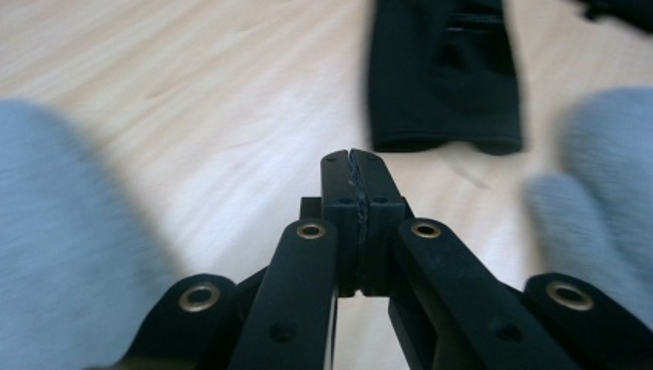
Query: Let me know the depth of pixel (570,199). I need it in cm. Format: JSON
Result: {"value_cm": 17.3}
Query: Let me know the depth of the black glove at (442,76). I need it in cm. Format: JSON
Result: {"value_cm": 20.4}
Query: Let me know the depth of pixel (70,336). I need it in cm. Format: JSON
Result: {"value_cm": 14.6}
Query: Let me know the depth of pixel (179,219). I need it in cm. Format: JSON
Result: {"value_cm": 17.6}
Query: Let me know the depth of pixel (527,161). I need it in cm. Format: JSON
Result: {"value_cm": 19.7}
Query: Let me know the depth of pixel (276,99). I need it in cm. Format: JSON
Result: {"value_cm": 20.9}
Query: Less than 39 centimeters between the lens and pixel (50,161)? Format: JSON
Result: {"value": true}
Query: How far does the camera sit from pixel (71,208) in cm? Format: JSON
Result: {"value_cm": 17.5}
